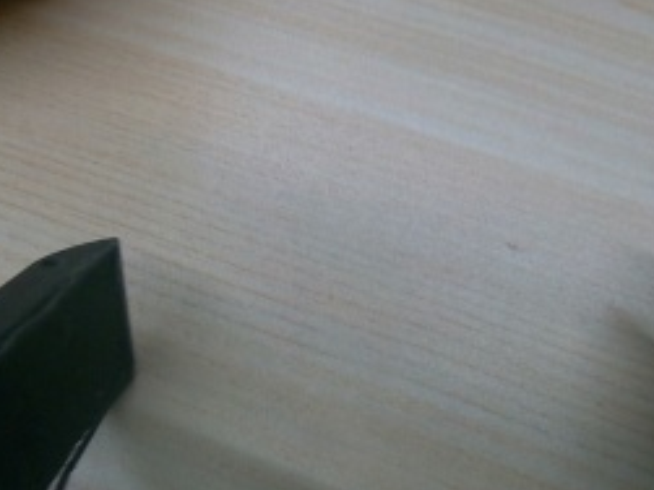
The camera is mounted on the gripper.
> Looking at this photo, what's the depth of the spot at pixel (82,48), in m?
0.129 meters.
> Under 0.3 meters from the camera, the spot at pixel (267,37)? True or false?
True.
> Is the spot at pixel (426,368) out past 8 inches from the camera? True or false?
False.
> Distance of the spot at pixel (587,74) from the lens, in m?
0.121 meters.
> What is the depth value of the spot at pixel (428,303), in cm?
10.1 centimeters.
